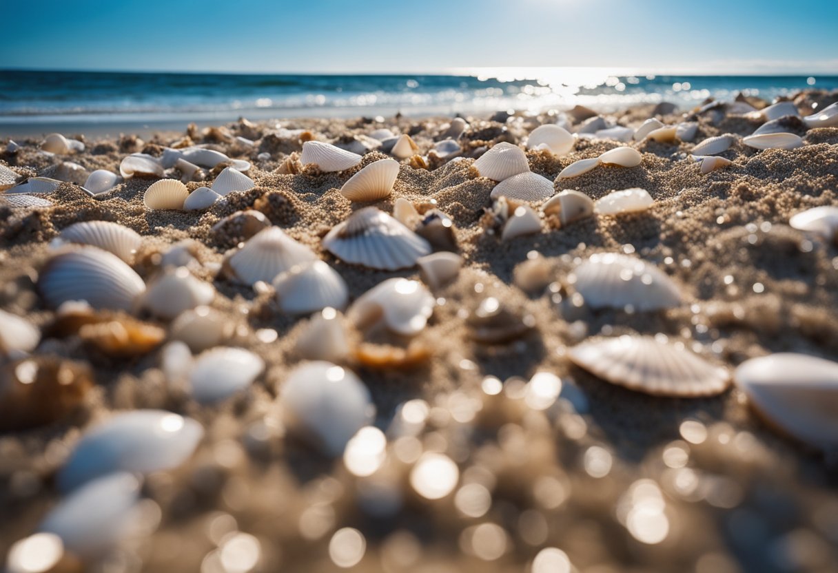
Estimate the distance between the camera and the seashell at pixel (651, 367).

about 16.3 cm

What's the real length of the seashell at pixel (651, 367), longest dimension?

about 4.2 cm

